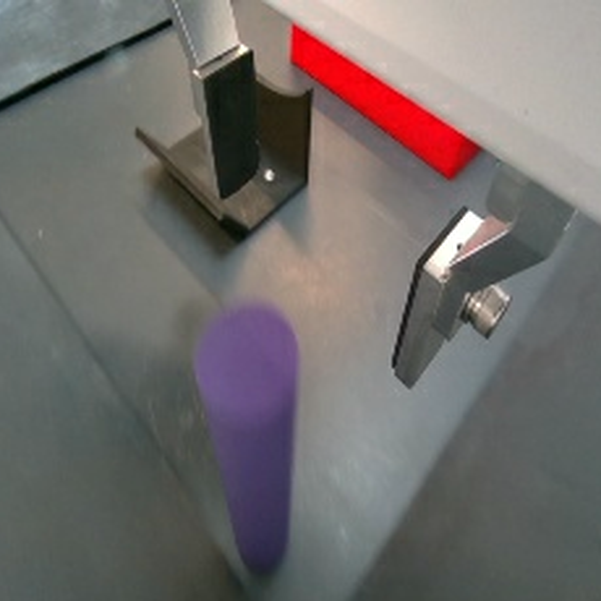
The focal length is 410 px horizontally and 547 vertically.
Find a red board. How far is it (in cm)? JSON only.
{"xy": [440, 145], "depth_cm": 39.2}
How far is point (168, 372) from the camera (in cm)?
29.6
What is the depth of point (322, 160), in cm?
40.9
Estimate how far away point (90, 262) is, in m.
0.34
